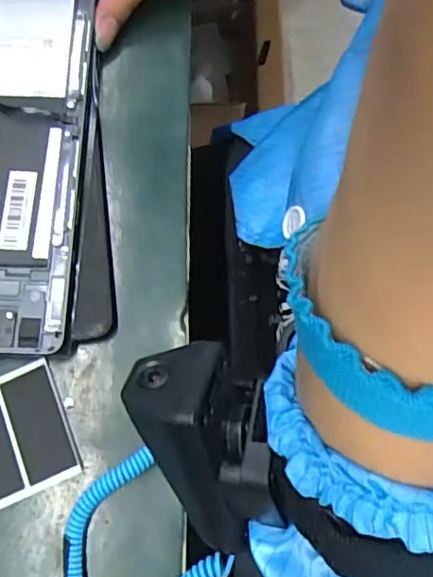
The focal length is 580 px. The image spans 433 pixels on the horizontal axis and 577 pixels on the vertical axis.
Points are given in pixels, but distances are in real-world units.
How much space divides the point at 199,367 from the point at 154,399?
0.017 meters

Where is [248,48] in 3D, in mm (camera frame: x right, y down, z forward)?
(59, -444, 1031)

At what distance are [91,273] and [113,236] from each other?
28mm

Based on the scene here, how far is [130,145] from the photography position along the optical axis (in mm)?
319

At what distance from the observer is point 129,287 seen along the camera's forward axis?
0.304 meters

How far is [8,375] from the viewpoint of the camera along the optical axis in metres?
0.288

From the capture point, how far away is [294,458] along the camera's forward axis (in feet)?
0.549

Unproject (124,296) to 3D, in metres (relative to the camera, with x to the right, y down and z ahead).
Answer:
(-0.048, 0.004, 0.302)

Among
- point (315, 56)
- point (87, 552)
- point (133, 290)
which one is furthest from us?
point (315, 56)

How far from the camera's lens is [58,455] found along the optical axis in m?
0.281

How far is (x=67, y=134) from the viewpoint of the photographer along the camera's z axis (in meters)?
0.303

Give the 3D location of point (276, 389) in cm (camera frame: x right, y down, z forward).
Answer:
(1.8, 2.9, 17.8)

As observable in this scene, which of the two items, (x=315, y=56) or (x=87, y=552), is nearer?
(x=87, y=552)

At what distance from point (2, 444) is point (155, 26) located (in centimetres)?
25.2

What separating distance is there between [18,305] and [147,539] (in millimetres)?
125

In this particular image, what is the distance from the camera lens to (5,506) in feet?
0.903

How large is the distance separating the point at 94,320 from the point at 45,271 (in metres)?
0.035

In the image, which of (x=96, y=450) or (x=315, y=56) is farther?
(x=315, y=56)

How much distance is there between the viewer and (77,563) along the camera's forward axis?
268 millimetres

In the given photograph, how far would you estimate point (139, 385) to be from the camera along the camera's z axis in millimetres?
186

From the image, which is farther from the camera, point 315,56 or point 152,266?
point 315,56

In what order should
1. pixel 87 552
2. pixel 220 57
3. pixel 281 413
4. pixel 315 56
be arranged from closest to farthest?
pixel 281 413 < pixel 87 552 < pixel 220 57 < pixel 315 56

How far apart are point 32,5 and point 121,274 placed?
0.551 feet
